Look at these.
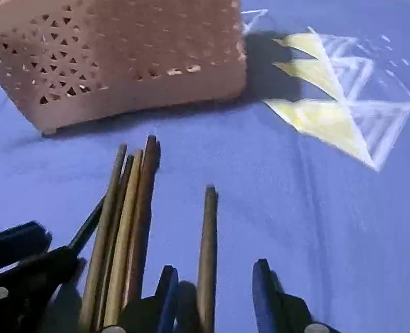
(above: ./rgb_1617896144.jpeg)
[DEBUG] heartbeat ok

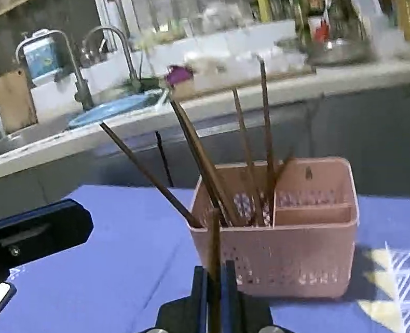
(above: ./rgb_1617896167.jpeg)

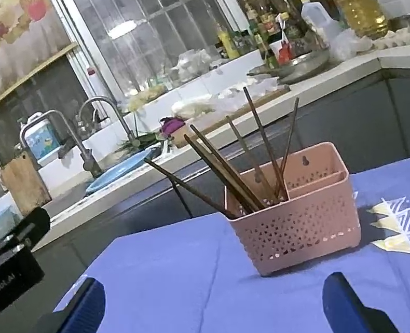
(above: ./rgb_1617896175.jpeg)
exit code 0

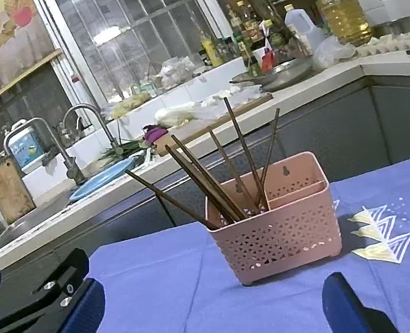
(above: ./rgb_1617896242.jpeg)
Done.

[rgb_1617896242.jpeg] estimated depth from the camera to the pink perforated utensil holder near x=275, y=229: 38.4 cm.
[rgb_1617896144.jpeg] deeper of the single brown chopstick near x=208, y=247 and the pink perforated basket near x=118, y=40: The pink perforated basket.
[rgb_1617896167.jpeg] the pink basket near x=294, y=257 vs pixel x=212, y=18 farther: Pixel x=212, y=18.
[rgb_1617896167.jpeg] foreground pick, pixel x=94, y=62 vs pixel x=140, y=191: Pixel x=140, y=191.
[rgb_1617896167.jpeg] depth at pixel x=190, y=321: 8.4 cm.
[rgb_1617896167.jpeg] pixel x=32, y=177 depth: 82.8 cm.
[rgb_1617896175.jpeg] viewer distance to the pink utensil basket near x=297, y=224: 38.0 cm.
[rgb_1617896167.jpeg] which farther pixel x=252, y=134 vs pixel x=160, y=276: Pixel x=252, y=134.
